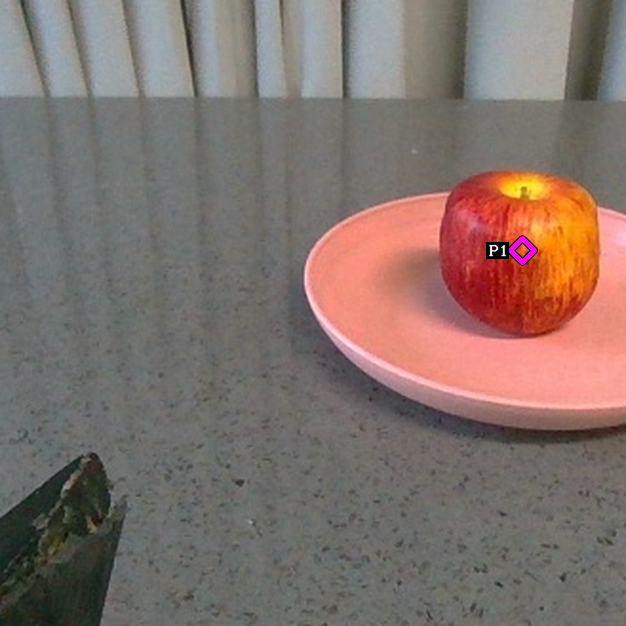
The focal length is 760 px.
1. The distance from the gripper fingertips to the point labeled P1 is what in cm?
21.6
